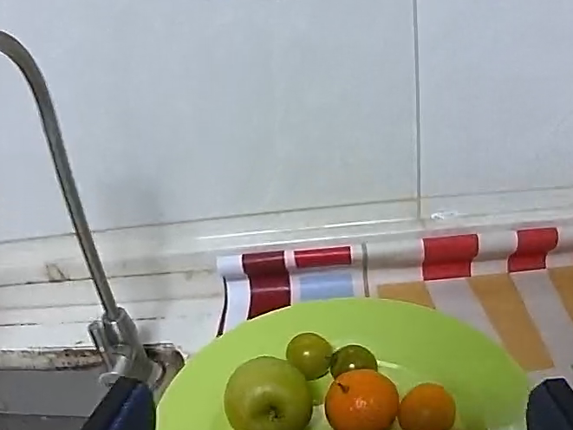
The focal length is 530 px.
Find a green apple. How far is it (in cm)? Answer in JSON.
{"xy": [267, 396], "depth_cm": 26.8}
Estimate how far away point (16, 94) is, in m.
0.342
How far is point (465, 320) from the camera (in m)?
0.374
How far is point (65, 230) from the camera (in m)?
0.405
